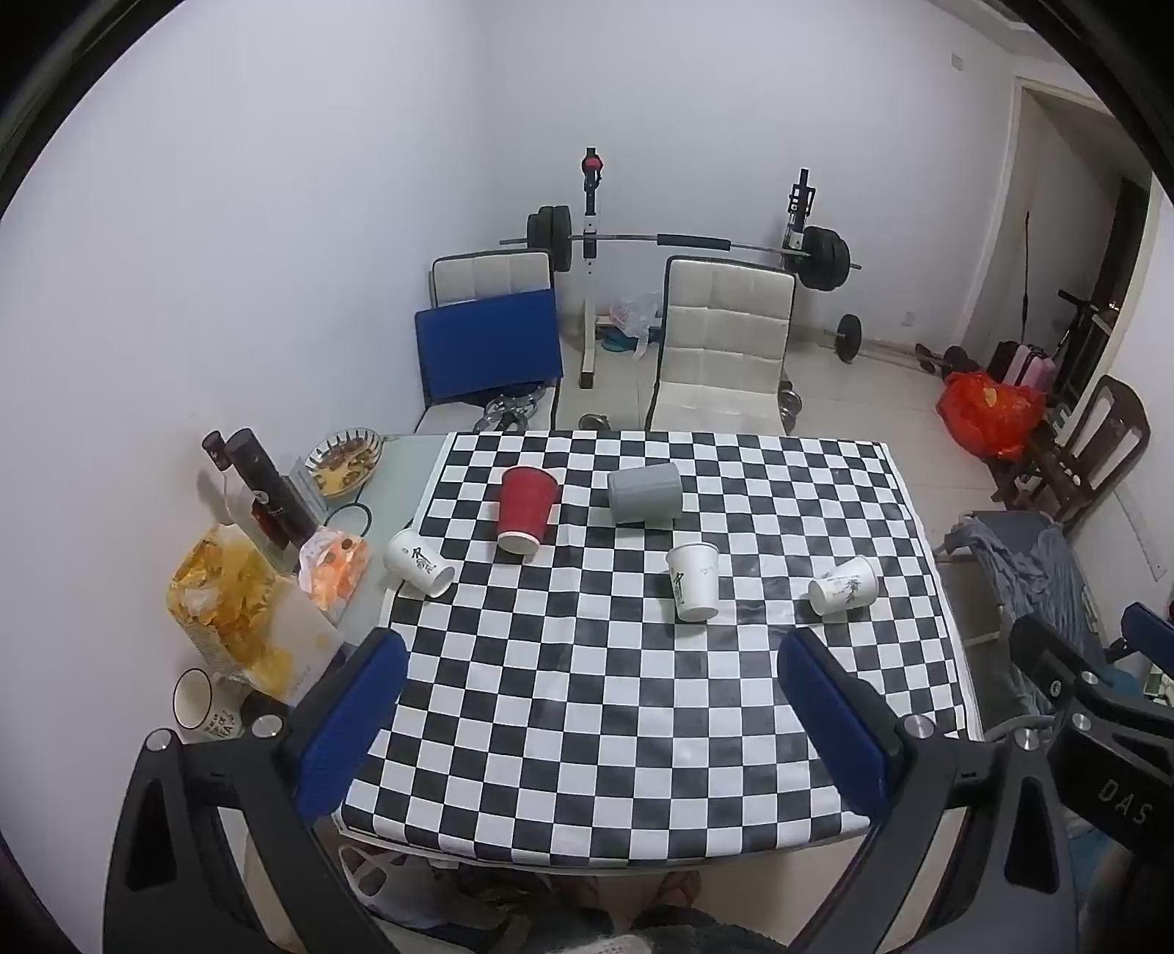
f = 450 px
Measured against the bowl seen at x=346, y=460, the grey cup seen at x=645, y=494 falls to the right in the image.
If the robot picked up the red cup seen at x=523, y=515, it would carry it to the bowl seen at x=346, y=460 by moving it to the left in the frame.
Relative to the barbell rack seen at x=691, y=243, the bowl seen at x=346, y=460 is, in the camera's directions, 976 millimetres left, 1132 millimetres down and 1027 millimetres back.
